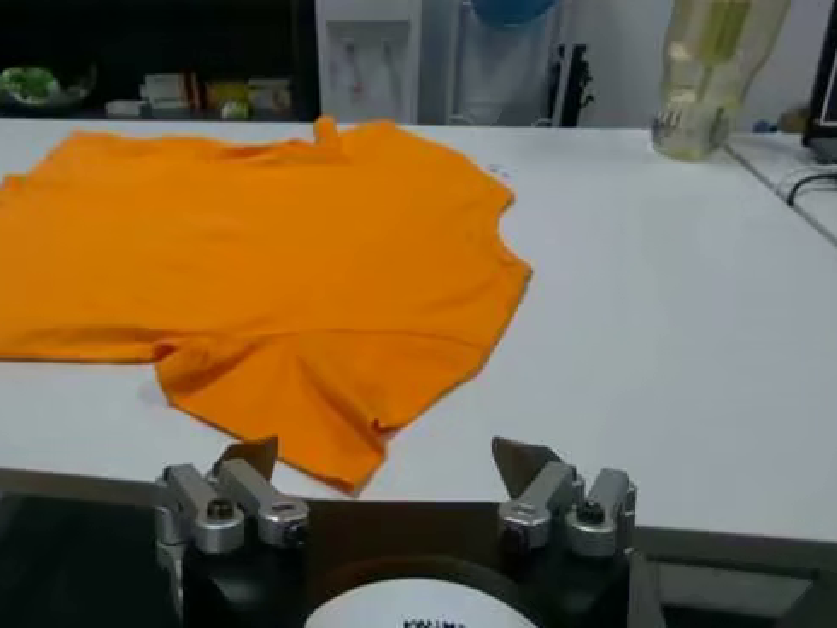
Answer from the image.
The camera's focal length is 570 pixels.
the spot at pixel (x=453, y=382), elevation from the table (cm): 0.0
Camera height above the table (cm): 24.6
